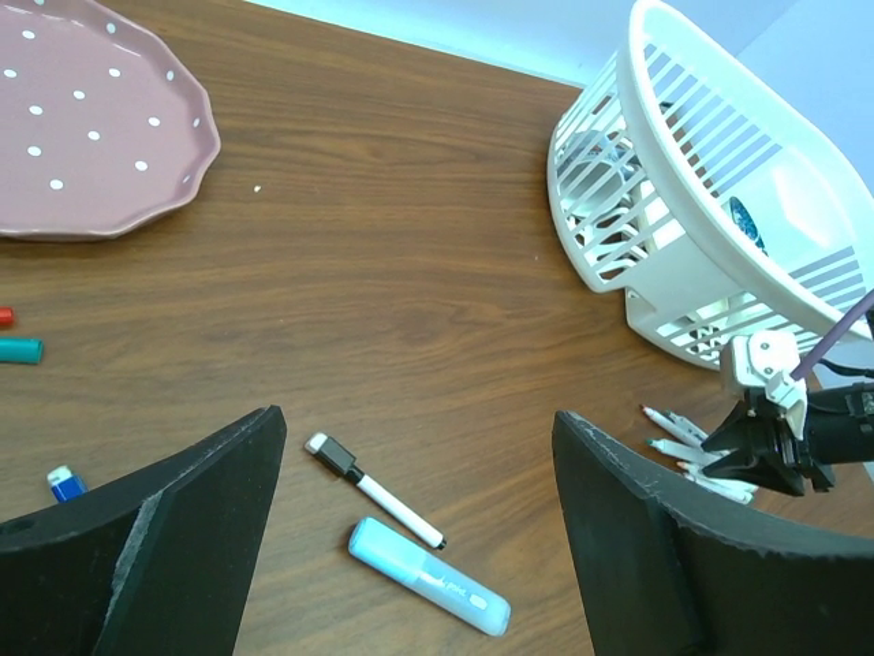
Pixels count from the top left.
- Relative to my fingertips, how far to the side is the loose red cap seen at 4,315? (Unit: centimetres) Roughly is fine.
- 22 cm to the left.
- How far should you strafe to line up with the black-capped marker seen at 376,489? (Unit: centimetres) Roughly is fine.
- 4 cm to the left.
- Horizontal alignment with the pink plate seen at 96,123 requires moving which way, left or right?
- Left.
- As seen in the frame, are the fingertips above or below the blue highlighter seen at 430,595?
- Above.
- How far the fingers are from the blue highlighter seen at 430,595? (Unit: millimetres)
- Approx. 219 mm.
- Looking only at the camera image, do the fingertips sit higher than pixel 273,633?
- Yes.
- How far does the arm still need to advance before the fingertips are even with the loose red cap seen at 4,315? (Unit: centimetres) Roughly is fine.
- Approx. 11 cm.
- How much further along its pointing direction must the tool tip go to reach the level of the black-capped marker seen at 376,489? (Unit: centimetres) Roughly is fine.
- Approx. 7 cm.
